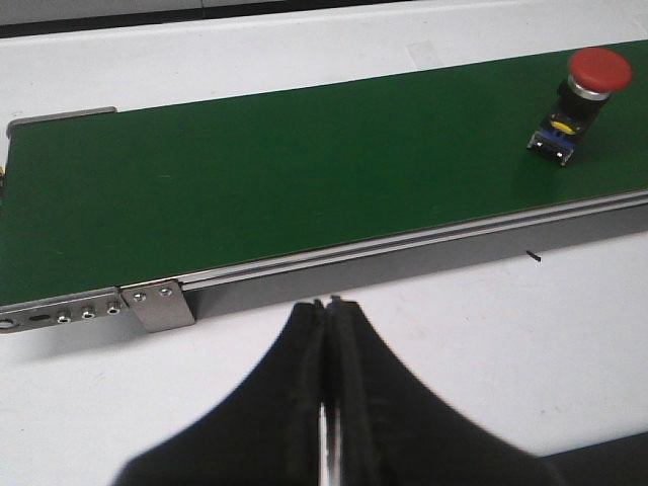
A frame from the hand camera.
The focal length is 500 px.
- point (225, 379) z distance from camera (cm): 34
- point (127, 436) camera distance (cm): 32
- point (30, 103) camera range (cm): 47
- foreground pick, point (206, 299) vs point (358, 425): point (358, 425)
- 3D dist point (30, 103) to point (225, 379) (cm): 33
